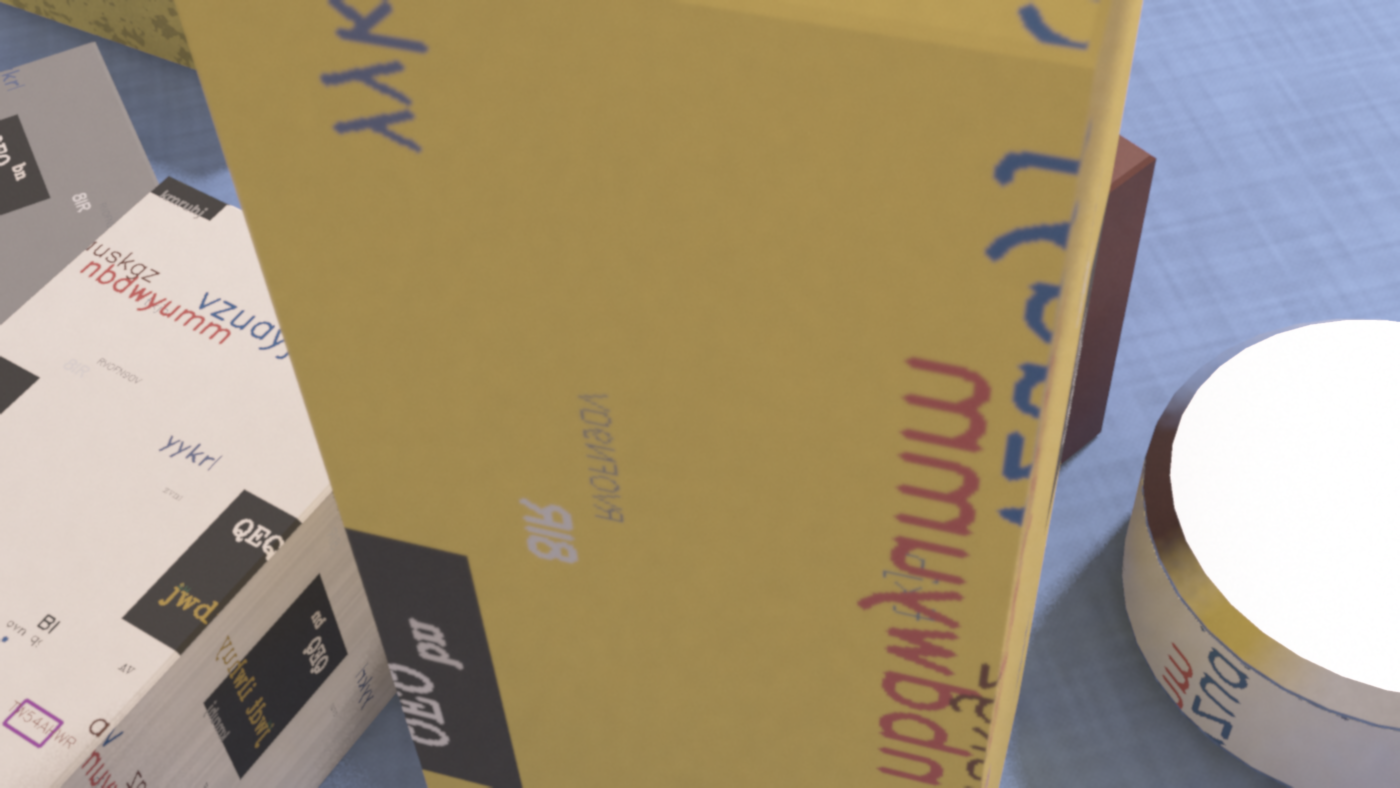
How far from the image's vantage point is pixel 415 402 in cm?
18.3

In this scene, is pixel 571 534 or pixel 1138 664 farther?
pixel 1138 664

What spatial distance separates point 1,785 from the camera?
25.9cm

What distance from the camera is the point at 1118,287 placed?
0.33m

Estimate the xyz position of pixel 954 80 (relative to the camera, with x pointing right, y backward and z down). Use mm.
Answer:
(18, -133, -22)

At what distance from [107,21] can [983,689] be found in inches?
12.87

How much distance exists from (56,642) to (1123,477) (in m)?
0.20

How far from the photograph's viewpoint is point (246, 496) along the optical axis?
11.36 inches

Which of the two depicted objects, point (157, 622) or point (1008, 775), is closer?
point (157, 622)

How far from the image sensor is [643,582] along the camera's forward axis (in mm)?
197

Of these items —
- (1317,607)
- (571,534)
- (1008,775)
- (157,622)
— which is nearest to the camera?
(571,534)

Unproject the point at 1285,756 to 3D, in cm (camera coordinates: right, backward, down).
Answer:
(9.6, -30.8, 5.9)

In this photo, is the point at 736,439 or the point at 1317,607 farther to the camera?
the point at 1317,607

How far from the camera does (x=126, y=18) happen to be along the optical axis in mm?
442

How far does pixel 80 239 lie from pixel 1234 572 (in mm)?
228

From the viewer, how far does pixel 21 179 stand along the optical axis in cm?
38.5

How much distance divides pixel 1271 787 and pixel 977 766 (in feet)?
0.44

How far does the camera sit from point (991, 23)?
13.1cm

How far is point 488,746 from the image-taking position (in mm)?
238

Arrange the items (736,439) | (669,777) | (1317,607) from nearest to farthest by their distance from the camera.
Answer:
(736,439)
(669,777)
(1317,607)

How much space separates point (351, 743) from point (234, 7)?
0.20 meters

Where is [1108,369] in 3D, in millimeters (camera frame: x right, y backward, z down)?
(76, -350, -5)
